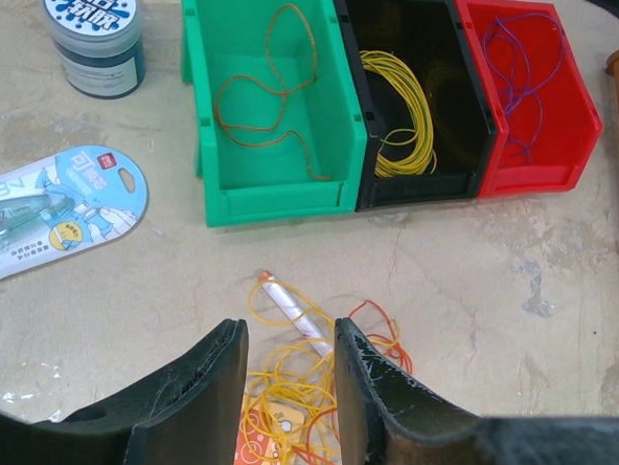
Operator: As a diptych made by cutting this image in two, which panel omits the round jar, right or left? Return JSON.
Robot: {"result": "right"}
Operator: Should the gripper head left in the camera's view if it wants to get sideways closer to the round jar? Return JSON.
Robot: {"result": "yes"}
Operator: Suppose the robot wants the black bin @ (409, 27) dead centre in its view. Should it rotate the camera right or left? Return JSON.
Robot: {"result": "right"}
